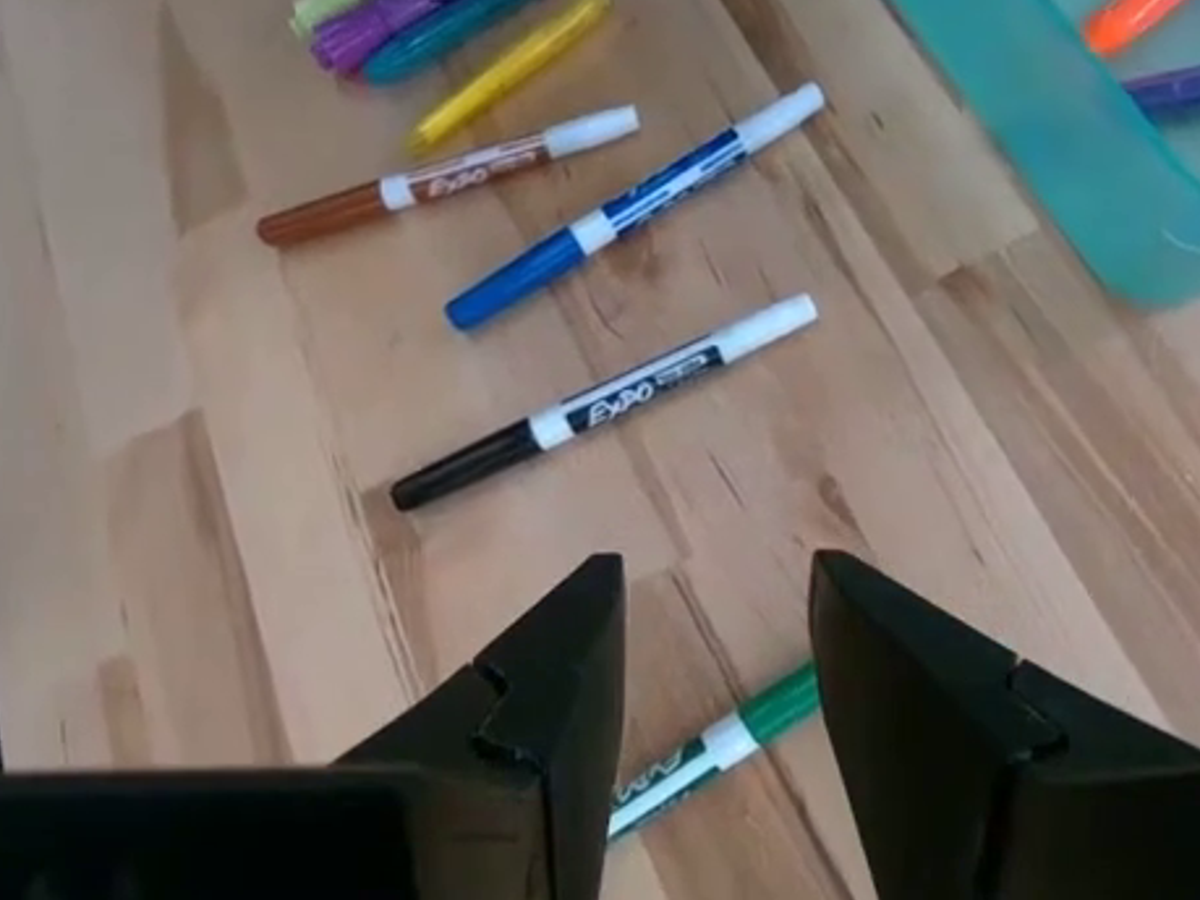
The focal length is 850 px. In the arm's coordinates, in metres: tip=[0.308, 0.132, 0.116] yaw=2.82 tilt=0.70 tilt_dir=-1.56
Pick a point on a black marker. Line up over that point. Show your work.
Black marker: pixel (586, 412)
Where the gripper would land: (812, 645)
Error right in the image: about -0.059 m
Error up in the image: about 0.066 m
Image right, in the arm's axes = (cos(yaw), sin(yaw)) = (cos(2.82), sin(2.82)) = (-0.949, 0.316)
Image up, in the arm's axes = (-sin(yaw), cos(yaw)) = (-0.316, -0.949)
Move = error right * image right + error up * image up = -0.059 * (-0.949, 0.316) + 0.066 * (-0.316, -0.949) = (0.035, -0.081) m
Goal = tip + move = (0.308, 0.132) + (0.035, -0.081) = (0.343, 0.051) m
Distance to move = sqrt(0.035^2 + (-0.081)^2) = 0.088 m
Lined up already (within 0.02 m)? 0.088 >= 0.02, so no
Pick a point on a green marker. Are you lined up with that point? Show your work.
Green marker: pixel (790, 702)
Where the gripper would land: (812, 645)
Error right in the image: about -0.005 m
Error up in the image: about -0.014 m
Image right, in the arm's axes = (cos(yaw), sin(yaw)) = (cos(2.82), sin(2.82)) = (-0.949, 0.316)
Image up, in the arm's axes = (-sin(yaw), cos(yaw)) = (-0.316, -0.949)
Move = error right * image right + error up * image up = -0.005 * (-0.949, 0.316) + (-0.014) * (-0.316, -0.949) = (0.009, 0.012) m
Goal = tip + move = (0.308, 0.132) + (0.009, 0.012) = (0.317, 0.144) m
Distance to move = sqrt(0.009^2 + 0.012^2) = 0.015 m
Lined up (within 0.02 m)? 0.015 < 0.02, so yes
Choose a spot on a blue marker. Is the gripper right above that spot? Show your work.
Blue marker: pixel (709, 163)
Where the gripper would land: (812, 645)
Error right in the image: about -0.022 m
Error up in the image: about 0.145 m
Image right, in the arm's axes = (cos(yaw), sin(yaw)) = (cos(2.82), sin(2.82)) = (-0.949, 0.316)
Image up, in the arm's axes = (-sin(yaw), cos(yaw)) = (-0.316, -0.949)
Move = error right * image right + error up * image up = -0.022 * (-0.949, 0.316) + 0.145 * (-0.316, -0.949) = (-0.025, -0.145) m
Goal = tip + move = (0.308, 0.132) + (-0.025, -0.145) = (0.283, -0.013) m
Distance to move = sqrt((-0.025)^2 + (-0.145)^2) = 0.147 m
Lined up (within 0.02 m)? 0.147 >= 0.02, so no
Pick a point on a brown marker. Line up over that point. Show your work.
Brown marker: pixel (349, 207)
Where the gripper would land: (812, 645)
Error right in the image: about -0.144 m
Error up in the image: about 0.145 m
Image right, in the arm's axes = (cos(yaw), sin(yaw)) = (cos(2.82), sin(2.82)) = (-0.949, 0.316)
Image up, in the arm's axes = (-sin(yaw), cos(yaw)) = (-0.316, -0.949)
Move = error right * image right + error up * image up = -0.144 * (-0.949, 0.316) + 0.145 * (-0.316, -0.949) = (0.091, -0.183) m
Goal = tip + move = (0.308, 0.132) + (0.091, -0.183) = (0.399, -0.051) m
Distance to move = sqrt(0.091^2 + (-0.183)^2) = 0.204 m
Lined up already (within 0.02 m)? 0.204 >= 0.02, so no
